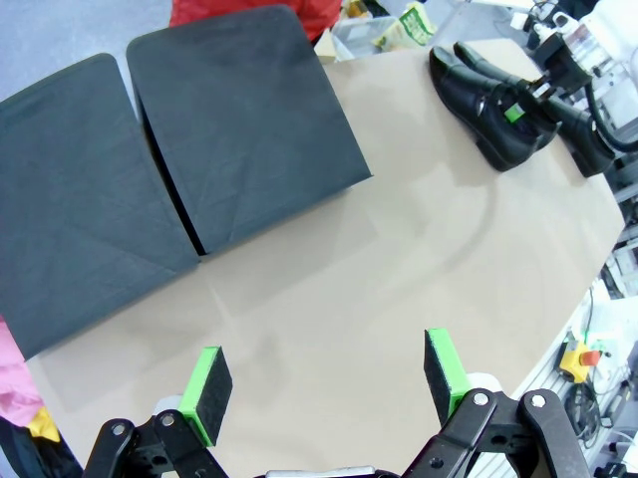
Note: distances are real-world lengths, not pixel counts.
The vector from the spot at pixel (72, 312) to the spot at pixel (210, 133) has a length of 8.8in.
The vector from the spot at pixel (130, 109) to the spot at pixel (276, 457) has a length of 15.9in.
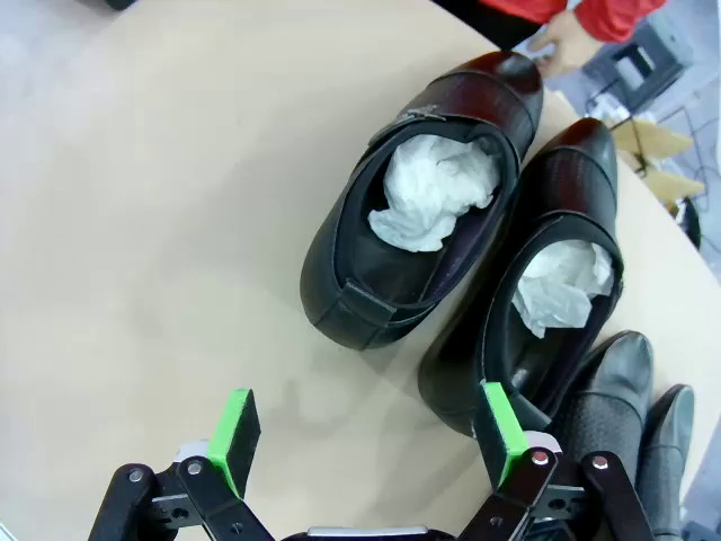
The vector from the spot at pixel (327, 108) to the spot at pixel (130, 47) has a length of 7.2in.
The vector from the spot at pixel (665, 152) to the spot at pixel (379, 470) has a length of 54.2in.
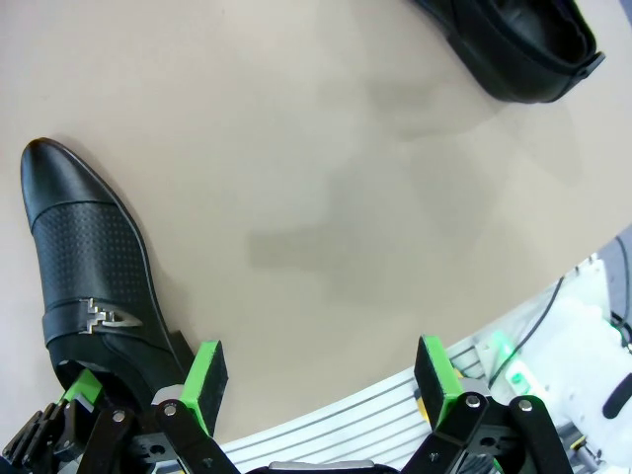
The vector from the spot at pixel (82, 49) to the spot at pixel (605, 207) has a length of 19.6in.
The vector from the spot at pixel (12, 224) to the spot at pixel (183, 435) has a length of 12.9in.
